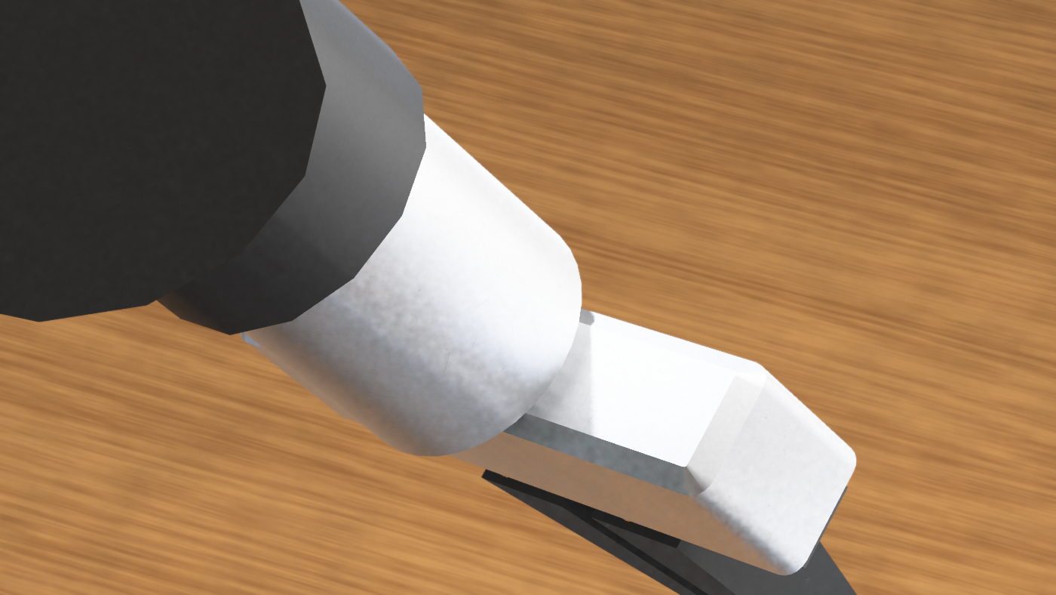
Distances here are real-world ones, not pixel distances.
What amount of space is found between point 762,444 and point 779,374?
2161 mm

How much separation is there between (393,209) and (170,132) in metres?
0.063

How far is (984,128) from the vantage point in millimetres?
3067

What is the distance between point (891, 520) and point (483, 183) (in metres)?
2.051

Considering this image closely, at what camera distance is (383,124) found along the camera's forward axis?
24.71 inches

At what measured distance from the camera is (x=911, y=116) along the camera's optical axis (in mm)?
3078

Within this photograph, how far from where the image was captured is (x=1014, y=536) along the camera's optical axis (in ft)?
8.785

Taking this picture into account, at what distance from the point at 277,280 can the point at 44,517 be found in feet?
6.803

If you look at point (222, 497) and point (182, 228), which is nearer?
point (182, 228)

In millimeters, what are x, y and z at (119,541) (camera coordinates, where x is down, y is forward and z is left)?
(175, 2653, 293)

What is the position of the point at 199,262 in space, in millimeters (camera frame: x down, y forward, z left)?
(-6, 595, 53)

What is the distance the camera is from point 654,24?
317.4 cm

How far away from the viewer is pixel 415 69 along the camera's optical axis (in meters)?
3.115

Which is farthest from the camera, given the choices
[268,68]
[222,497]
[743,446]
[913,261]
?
[913,261]

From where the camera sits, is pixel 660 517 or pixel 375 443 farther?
pixel 375 443

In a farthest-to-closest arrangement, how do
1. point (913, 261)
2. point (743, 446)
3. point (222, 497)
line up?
point (913, 261) → point (222, 497) → point (743, 446)

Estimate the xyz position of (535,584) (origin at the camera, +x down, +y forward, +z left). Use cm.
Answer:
(20.4, 262.8, -0.5)

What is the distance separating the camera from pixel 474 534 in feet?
8.750

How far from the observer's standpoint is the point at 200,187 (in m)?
0.586

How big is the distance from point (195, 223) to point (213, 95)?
0.97 inches

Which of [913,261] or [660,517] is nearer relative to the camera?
[660,517]

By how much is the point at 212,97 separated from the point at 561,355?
0.121m

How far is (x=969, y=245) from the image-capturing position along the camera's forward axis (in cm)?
294.4
